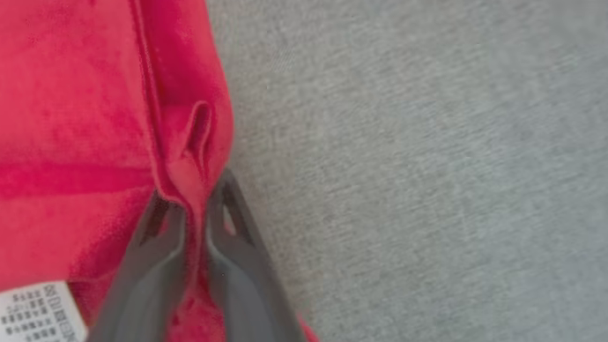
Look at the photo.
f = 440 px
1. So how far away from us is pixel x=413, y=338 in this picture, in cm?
Roughly 13.3 cm.
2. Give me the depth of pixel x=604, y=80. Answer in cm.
Roughly 15.6 cm.
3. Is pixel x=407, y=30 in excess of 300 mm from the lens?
No.
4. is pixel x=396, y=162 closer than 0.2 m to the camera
Yes.
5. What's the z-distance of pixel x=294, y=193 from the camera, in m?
Roughly 0.132 m.
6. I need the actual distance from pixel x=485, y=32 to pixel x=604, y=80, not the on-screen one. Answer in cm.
Roughly 4.0 cm.
